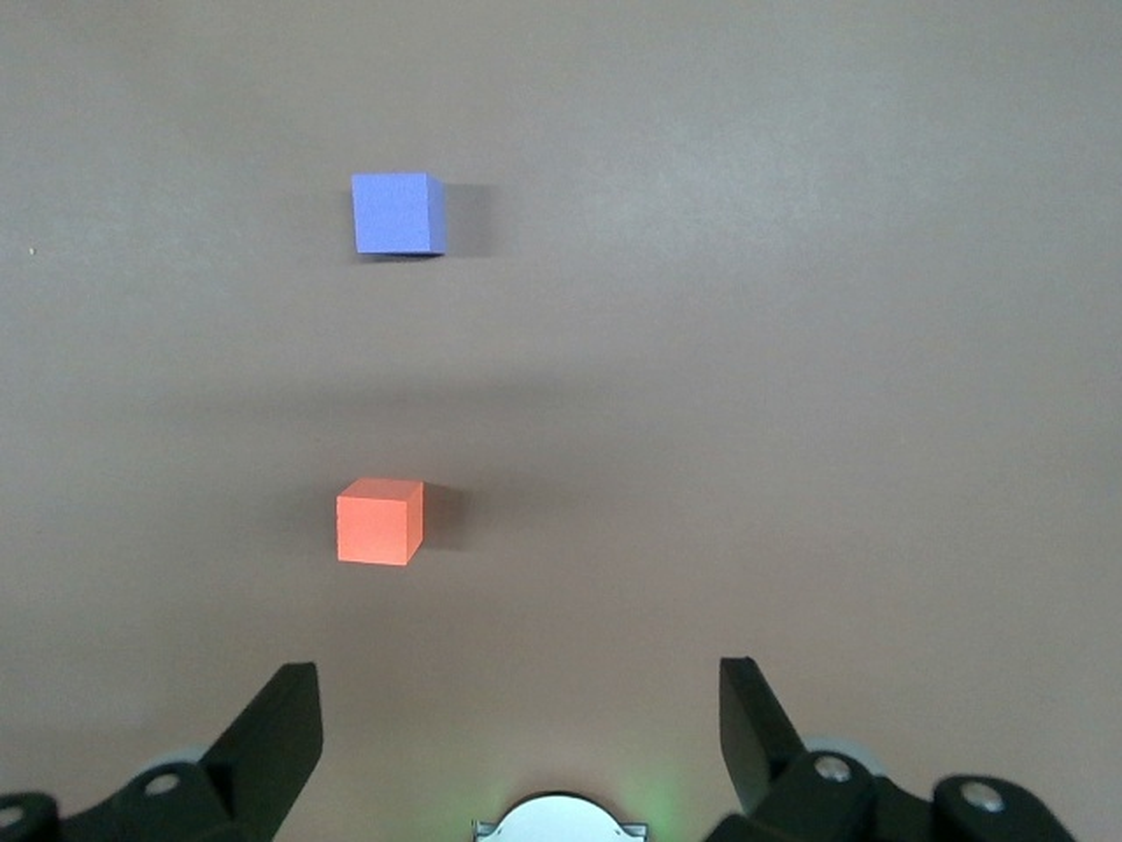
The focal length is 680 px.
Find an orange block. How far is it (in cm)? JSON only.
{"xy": [379, 521], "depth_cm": 59.5}
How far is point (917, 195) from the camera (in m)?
0.570
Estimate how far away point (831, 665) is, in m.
0.668
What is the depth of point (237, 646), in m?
0.699
